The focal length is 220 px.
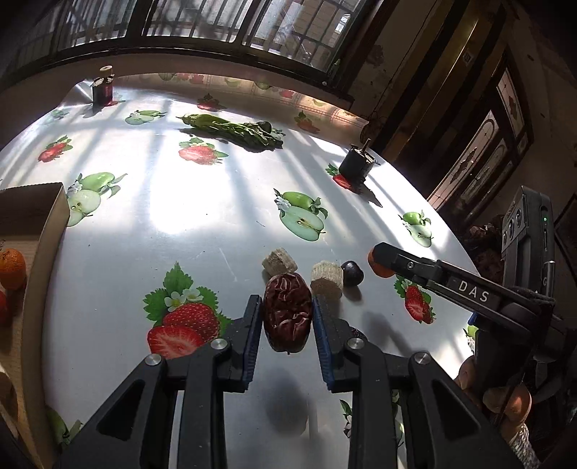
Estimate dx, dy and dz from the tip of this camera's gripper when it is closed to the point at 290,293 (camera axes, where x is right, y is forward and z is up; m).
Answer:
(0.002, -0.015, 0.008)

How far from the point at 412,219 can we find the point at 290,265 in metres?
0.33

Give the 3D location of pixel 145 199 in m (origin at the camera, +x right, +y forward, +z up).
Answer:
(-0.146, 0.193, 0.045)

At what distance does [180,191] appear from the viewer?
0.719 feet

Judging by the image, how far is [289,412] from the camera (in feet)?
0.40

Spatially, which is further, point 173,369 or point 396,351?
point 396,351

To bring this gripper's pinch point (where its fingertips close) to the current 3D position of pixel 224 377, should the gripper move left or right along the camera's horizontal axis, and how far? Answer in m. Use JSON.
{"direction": "left", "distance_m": 0.022}

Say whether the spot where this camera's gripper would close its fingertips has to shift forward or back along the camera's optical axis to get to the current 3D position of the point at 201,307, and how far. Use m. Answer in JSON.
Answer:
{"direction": "forward", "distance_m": 0.021}

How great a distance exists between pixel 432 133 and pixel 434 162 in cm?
27.4

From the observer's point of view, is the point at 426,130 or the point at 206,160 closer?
the point at 206,160

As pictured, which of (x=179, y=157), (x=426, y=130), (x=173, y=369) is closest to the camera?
(x=173, y=369)

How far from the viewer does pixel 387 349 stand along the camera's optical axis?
0.18 meters

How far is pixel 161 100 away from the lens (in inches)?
15.19

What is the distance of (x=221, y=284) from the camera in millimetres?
170

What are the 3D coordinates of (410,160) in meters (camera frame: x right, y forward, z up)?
(0.780, 1.185, 0.523)

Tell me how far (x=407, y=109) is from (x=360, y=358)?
4.812 ft

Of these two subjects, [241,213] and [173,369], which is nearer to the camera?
[173,369]

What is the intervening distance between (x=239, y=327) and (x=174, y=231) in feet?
0.44

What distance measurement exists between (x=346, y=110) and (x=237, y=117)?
1058mm

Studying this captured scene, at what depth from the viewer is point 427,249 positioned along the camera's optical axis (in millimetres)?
348

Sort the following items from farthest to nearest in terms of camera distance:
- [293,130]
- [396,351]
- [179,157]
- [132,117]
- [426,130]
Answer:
[426,130], [293,130], [132,117], [179,157], [396,351]

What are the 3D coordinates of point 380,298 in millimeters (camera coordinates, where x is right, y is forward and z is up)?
(104, 227, -62)

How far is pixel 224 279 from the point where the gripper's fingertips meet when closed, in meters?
0.07

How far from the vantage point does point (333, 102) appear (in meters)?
1.13

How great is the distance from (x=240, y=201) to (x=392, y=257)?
0.555ft

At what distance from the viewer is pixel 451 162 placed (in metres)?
1.82

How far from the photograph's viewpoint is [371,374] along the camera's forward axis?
0.202 ft
